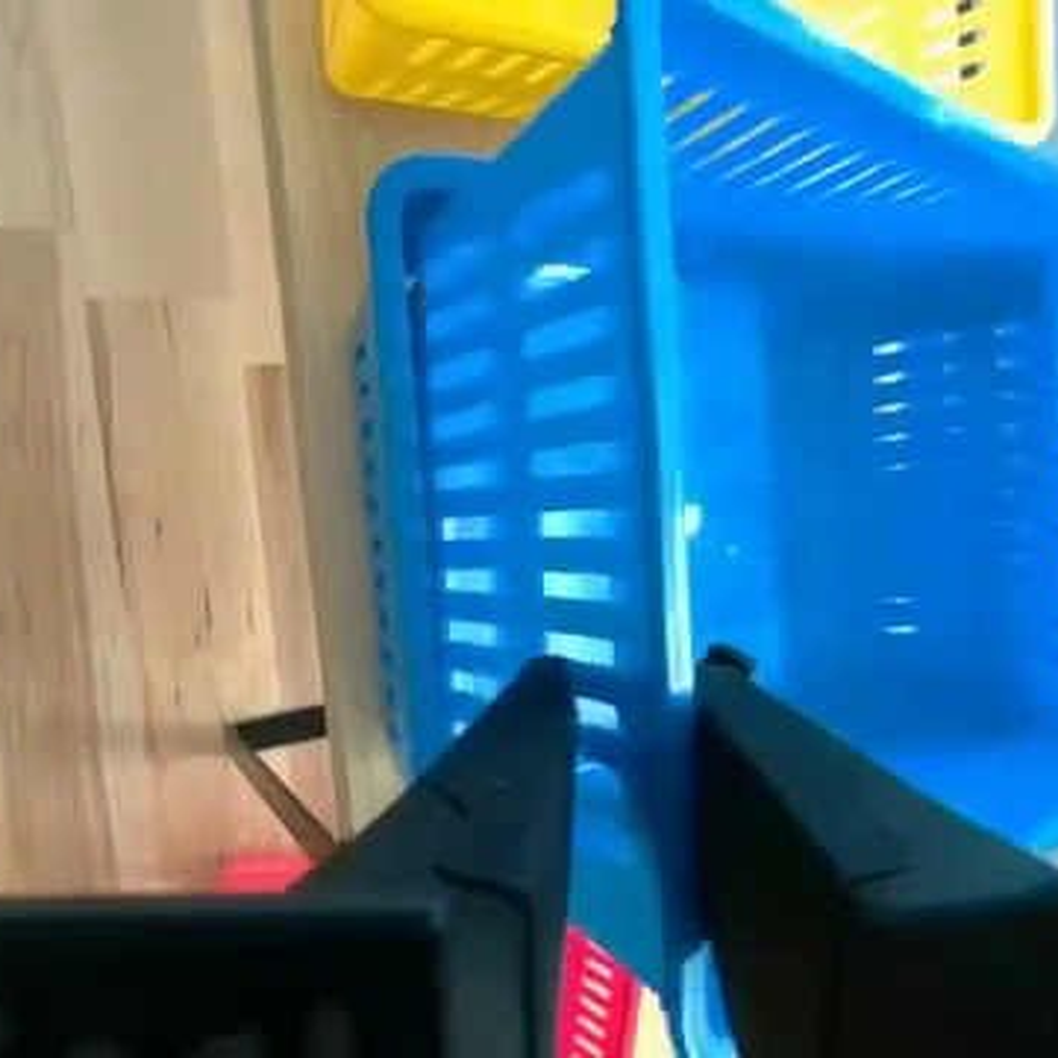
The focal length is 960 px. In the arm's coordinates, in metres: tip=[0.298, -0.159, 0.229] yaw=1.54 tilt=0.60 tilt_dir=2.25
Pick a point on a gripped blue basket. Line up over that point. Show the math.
Gripped blue basket: at (844, 442)
Going straight down, the gripper lands at: (463, 657)
Gap right in the image ≈ 0.113 m
Gap up in the image ≈ 0.043 m
Image right, in the arm's axes = (cos(yaw), sin(yaw)) = (cos(1.54), sin(1.54)) = (0.031, 1.000)
Image up, in the arm's axes = (-sin(yaw), cos(yaw)) = (-1.000, 0.031)
Move = gap right · image right + gap up · image up = 0.113 · (0.031, 1.000) + 0.043 · (-1.000, 0.031) = (-0.039, 0.114) m
Target = tip + move = (0.298, -0.159) + (-0.039, 0.114) = (0.259, -0.045) m
Distance to move = √((-0.039)² + 0.114²) = 0.120 m
Lined up already (within 0.02 m)? 0.120 ≥ 0.02, so no
